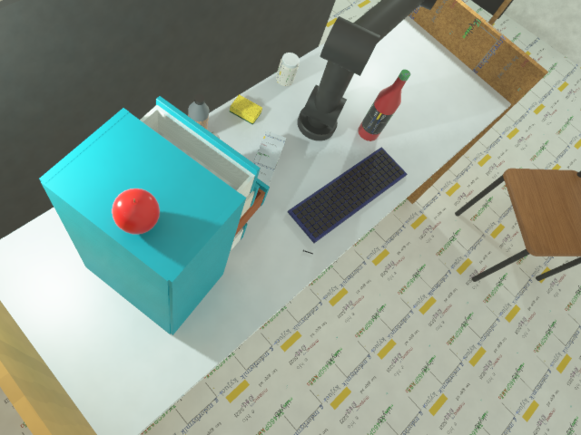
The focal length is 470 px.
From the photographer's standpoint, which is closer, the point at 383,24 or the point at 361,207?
the point at 383,24

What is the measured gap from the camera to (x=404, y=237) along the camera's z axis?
2.552m

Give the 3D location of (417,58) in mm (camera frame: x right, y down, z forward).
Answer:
(497, -628, 1888)

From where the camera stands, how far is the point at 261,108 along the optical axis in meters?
1.581

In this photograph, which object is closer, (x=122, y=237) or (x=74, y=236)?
(x=122, y=237)

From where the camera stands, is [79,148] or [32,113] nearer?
[79,148]

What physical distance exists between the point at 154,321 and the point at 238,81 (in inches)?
50.69

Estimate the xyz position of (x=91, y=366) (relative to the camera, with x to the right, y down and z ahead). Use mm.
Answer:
(-505, 379, 1162)

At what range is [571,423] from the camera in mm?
2322

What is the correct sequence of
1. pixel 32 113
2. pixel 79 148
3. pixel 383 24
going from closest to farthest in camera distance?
pixel 79 148 → pixel 383 24 → pixel 32 113

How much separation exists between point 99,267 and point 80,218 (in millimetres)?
308

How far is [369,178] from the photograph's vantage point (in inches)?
61.96

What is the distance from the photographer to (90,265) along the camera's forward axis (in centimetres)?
118.5

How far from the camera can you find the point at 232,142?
1536 mm

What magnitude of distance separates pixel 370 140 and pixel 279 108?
0.340 metres

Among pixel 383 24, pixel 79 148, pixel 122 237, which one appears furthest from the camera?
pixel 383 24

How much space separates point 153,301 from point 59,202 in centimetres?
30.0

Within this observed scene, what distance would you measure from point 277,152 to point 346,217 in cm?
29.9

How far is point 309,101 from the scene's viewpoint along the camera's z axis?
4.925ft

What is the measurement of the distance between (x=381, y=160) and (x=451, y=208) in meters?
1.244

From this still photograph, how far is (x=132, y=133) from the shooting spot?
917 mm

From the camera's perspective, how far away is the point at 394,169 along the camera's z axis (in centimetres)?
161.3

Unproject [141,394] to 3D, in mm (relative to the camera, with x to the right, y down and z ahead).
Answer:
(-376, 447, 1162)
